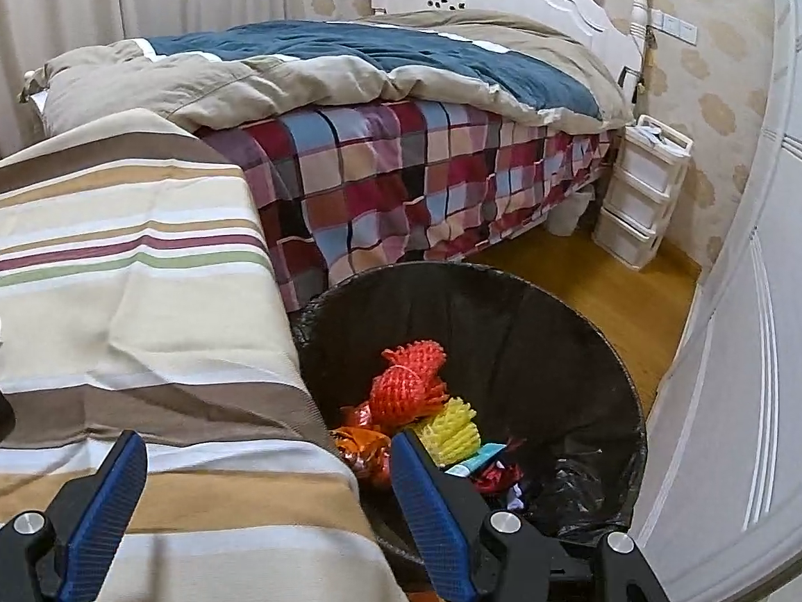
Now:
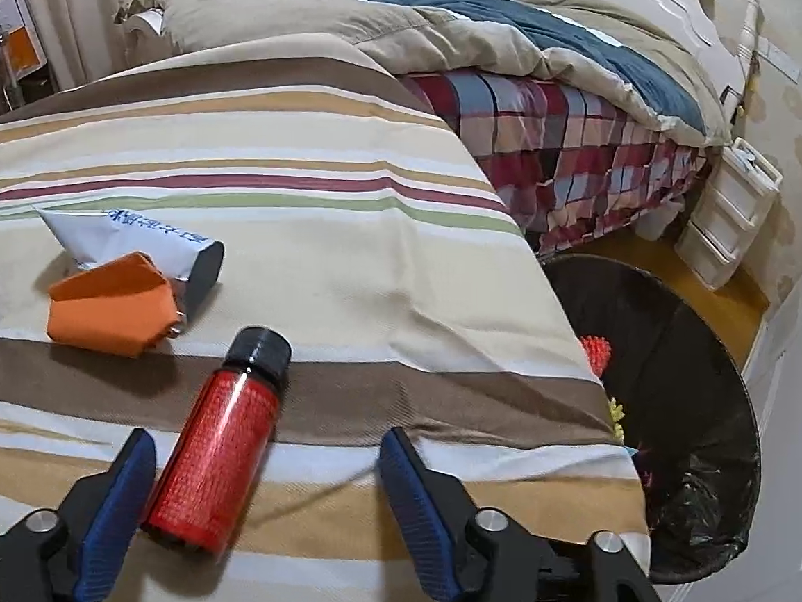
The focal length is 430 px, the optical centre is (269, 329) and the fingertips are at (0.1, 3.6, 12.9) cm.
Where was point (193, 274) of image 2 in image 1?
out of view
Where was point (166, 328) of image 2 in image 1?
out of view
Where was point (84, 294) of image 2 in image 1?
out of view
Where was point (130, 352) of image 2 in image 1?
out of view
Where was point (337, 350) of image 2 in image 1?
[51, 380]
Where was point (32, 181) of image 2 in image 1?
out of view
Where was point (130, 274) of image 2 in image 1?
out of view
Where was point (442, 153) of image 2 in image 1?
[217, 200]
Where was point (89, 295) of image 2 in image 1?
out of view
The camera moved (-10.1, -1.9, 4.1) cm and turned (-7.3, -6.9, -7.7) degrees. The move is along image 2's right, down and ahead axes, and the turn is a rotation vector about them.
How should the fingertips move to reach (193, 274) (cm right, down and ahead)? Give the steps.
Same point in image 1: out of view, so can't triangulate
Depth by eye: about 15.5 cm
Right of the camera = (x - centre x) * depth / focal length = (193 - 269) * 15.5 / 430 = -2.7 cm
Down from the camera = (y - centre y) * depth / focal length = (274 - 329) * 15.5 / 430 = -2.0 cm
Offset = (right, down, depth) - fingertips = (-2.7, -2.0, 15.5) - (0.1, 3.6, 12.9) = (-2.8, -5.6, 2.6) cm
Between the fingers? no
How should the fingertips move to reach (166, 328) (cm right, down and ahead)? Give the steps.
Same point in image 1: out of view, so can't triangulate
Depth by eye: about 13.8 cm
Right of the camera = (x - centre x) * depth / focal length = (166 - 269) * 13.8 / 430 = -3.3 cm
Down from the camera = (y - centre y) * depth / focal length = (328 - 329) * 13.8 / 430 = 0.0 cm
Offset = (right, down, depth) - fingertips = (-3.3, 0.0, 13.8) - (0.1, 3.6, 12.9) = (-3.4, -3.6, 0.9) cm
Between the fingers? no
